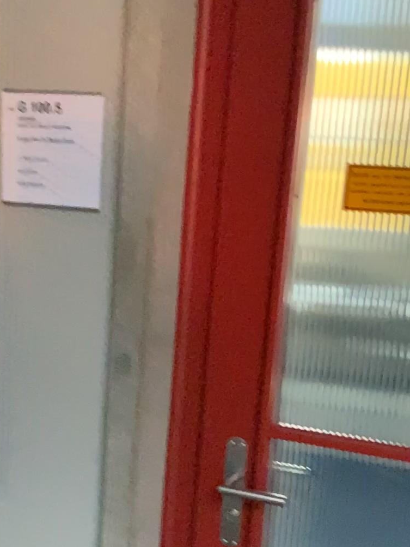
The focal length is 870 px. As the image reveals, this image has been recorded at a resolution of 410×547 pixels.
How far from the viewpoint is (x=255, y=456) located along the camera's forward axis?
1.67 metres

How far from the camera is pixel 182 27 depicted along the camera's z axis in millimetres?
1569

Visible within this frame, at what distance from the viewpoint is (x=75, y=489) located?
5.71 ft

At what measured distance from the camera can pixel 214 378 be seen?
66.7 inches

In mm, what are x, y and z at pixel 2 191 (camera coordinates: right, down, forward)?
(-398, -162, 1702)

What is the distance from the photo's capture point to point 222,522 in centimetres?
170

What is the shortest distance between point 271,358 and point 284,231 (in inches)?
9.3

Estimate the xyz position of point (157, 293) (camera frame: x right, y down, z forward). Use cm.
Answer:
(-9, 4, 163)

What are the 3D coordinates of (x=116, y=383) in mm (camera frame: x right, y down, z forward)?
(-171, 213, 1669)

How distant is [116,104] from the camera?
1.61 metres

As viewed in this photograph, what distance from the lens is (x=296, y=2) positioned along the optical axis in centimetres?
155

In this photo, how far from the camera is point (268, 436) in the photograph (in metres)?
1.66

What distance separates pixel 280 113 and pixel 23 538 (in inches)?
40.0

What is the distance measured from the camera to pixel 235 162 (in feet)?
5.39
